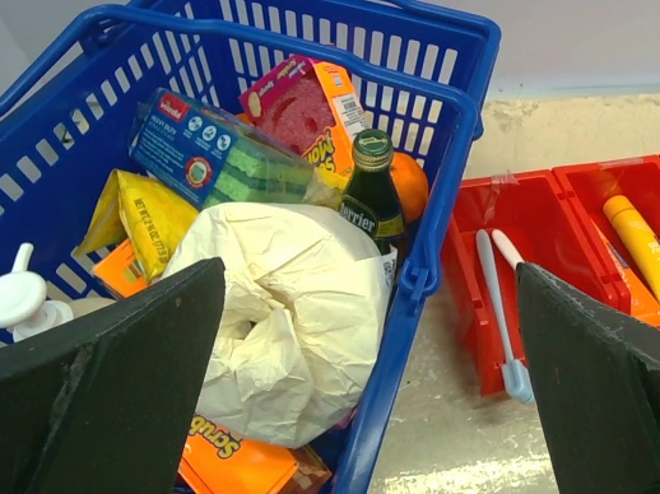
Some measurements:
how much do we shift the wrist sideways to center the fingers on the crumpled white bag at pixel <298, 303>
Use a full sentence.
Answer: Laterally, the crumpled white bag at pixel <298, 303> lies away from the gripper tips by 3.6 cm left.
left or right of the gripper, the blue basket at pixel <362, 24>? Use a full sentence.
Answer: To line up with the blue basket at pixel <362, 24>, the gripper must shift left.
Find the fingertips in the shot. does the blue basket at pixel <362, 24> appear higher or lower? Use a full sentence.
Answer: The blue basket at pixel <362, 24> is higher in the shot.
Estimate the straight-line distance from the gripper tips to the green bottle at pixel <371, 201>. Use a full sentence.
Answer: The gap between the jaw tips and the green bottle at pixel <371, 201> is about 21.1 cm.
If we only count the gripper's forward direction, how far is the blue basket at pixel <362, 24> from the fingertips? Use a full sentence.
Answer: The remaining forward travel before the fingers are even with the blue basket at pixel <362, 24> is 31.1 cm.
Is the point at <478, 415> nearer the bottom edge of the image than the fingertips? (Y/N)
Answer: Y.
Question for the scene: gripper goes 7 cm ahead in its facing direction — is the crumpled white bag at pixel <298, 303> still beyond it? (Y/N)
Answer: N
